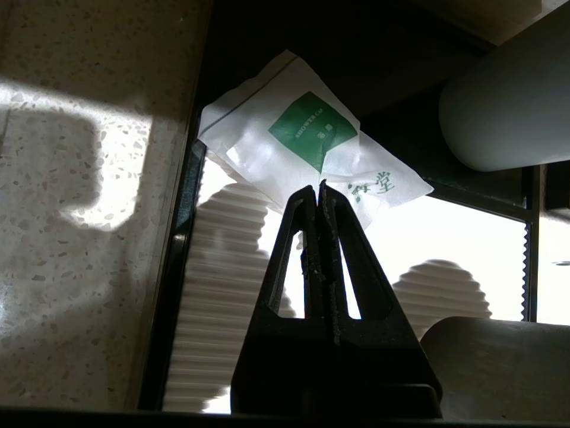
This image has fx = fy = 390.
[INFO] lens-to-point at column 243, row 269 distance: 195 millimetres
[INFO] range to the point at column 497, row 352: 168 millimetres
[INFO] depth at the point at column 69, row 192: 216 millimetres
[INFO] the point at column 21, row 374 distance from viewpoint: 191 millimetres
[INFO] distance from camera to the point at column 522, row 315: 251 millimetres
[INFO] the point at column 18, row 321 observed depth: 195 millimetres
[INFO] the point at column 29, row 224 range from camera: 206 millimetres
